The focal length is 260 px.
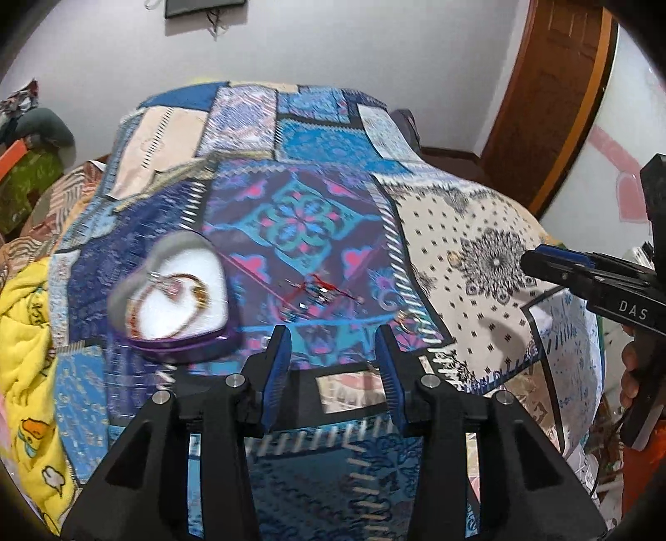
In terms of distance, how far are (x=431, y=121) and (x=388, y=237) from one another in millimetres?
1756

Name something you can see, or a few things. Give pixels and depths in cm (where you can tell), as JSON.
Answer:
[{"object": "patchwork bedspread", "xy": [478, 232], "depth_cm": 27.9}, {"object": "red thread bracelet", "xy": [321, 286]}, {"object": "wooden door", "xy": [553, 96]}, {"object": "purple heart-shaped jewelry box", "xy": [175, 300], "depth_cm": 14.9}, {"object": "yellow blanket", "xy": [25, 354]}]

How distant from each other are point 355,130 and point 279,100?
213 mm

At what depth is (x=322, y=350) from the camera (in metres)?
0.17

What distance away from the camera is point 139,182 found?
13.24 inches

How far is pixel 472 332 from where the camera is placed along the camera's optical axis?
20.9cm

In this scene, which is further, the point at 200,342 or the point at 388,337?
the point at 200,342

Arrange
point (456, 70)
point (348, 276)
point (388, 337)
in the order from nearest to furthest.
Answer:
point (388, 337) < point (348, 276) < point (456, 70)

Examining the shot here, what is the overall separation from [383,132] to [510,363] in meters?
0.61

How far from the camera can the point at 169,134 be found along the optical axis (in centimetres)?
40.8

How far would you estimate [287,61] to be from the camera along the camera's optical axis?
0.98 metres

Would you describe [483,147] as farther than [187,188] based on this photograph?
Yes

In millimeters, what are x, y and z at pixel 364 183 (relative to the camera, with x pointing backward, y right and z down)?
(-293, 36, -101)

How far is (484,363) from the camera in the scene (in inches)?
7.25

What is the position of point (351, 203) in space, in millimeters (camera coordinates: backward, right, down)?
(-255, 18, -66)

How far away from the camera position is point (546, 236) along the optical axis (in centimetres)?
27.0

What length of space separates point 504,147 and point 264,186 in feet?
6.76

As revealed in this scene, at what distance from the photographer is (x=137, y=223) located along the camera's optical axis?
0.20 meters
